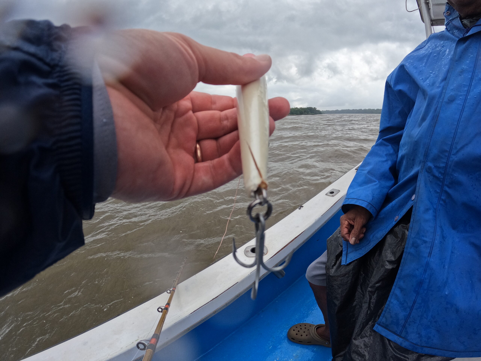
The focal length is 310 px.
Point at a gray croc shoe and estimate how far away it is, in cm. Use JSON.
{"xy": [307, 334], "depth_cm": 146.9}
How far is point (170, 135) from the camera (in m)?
0.954
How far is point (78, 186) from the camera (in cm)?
60.0
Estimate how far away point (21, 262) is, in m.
0.571
